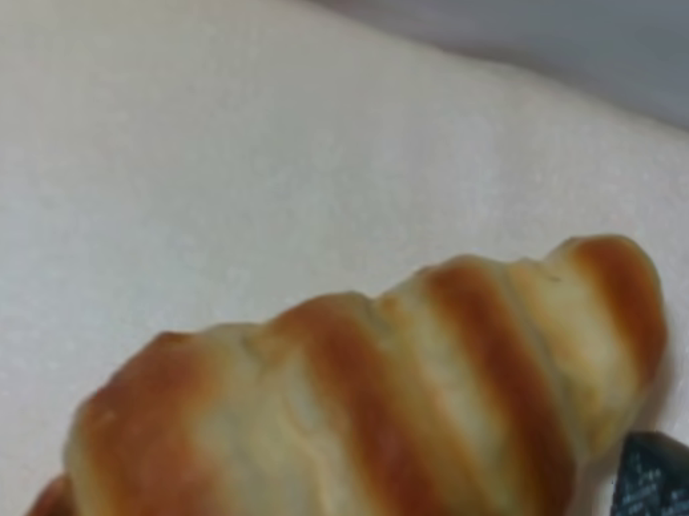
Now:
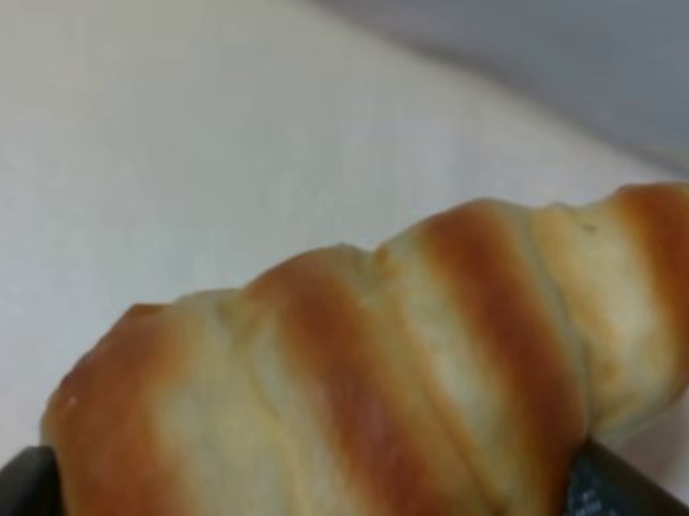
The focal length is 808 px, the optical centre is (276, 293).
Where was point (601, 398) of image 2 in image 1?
moved
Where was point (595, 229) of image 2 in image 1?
moved
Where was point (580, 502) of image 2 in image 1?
on the gripper
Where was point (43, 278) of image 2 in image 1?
[46, 325]
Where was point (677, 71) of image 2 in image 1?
out of view
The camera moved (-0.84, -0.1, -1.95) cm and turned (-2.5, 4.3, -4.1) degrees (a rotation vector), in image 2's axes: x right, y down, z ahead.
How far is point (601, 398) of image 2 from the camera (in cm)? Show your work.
Same point in image 1: it moved, so can't triangulate
Depth: about 10.5 cm
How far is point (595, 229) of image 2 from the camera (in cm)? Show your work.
Same point in image 1: it moved, so can't triangulate
Depth: about 11.0 cm
